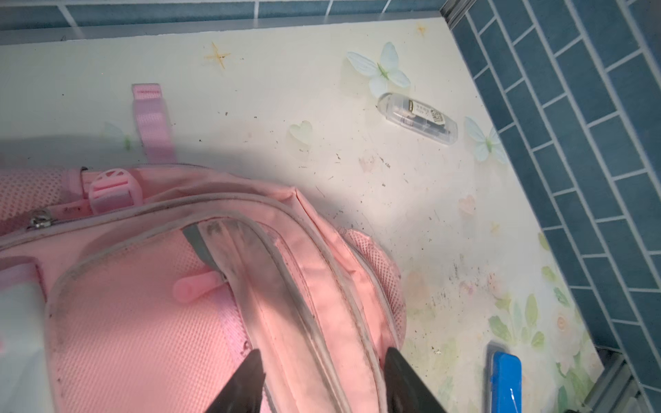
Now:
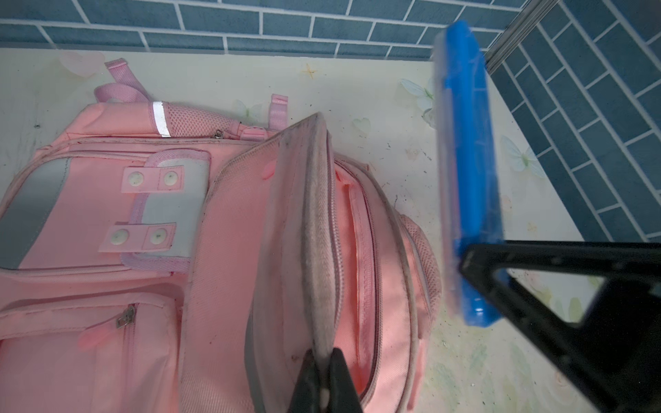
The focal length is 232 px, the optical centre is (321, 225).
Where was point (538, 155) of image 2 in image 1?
[500, 132]
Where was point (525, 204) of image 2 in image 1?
[488, 200]
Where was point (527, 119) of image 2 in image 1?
[491, 88]
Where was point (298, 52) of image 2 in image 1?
[199, 20]
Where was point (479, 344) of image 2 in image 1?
[444, 377]
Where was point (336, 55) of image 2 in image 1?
[256, 20]
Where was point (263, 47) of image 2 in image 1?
[139, 16]
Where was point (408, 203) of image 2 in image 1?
[365, 232]
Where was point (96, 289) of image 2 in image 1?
out of view
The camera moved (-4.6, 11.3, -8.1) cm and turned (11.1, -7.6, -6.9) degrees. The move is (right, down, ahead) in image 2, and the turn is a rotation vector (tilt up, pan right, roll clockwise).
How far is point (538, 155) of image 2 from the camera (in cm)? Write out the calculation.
In image 1: (500, 132)
Lens distortion: small
Corrected for the turn = (500, 132) rotated by (-11.1, 7.6, 6.9) degrees = (552, 198)
Disparity in y = 198 − 155 = 43 px
Pixels from centre = 198 − 225 = -27 px
Depth = (focal length × move down − pixels from centre × move ahead) ÷ disparity = (232 × 11.3 − (-27) × (-8.1)) ÷ 43 = (2621.6 − 218.7) ÷ 43 = 2402.9 ÷ 43 = 55.9 cm
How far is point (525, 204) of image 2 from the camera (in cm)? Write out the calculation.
In image 1: (488, 200)
Lens distortion: small
Corrected for the turn = (488, 200) rotated by (-11.1, 7.6, 6.9) degrees = (541, 270)
Disparity in y = 270 − 204 = 66 px
Pixels from centre = 270 − 225 = 45 px
Depth = (focal length × move down − pixels from centre × move ahead) ÷ disparity = (232 × 11.3 − 45 × (-8.1)) ÷ 66 = (2621.6 − (-364.5)) ÷ 66 = 2986.1 ÷ 66 = 45.2 cm
